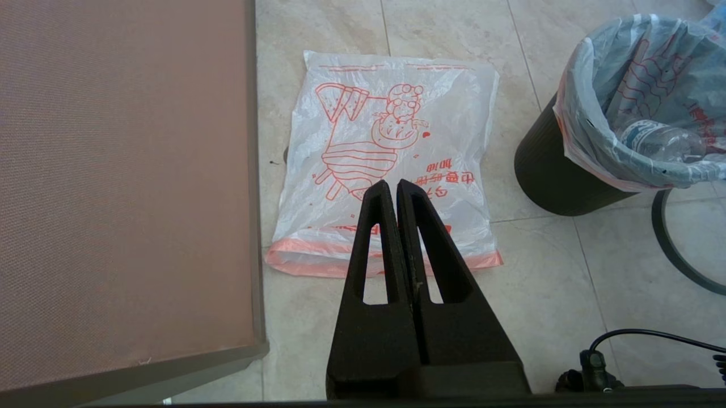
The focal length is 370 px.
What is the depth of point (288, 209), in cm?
64.7
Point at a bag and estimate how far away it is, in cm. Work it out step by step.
Position in the image: (392, 114)
Edge pixels: (287, 161), (480, 174)
Apparent span = √((480 − 287)² + (174 − 161)²) = 193 px
Real span ≈ 35.7 cm
Depth = focal length × real span / apparent span = 370 × 35.7 / 193 = 68.4 cm
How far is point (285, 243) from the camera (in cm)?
58.6
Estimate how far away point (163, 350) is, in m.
0.345
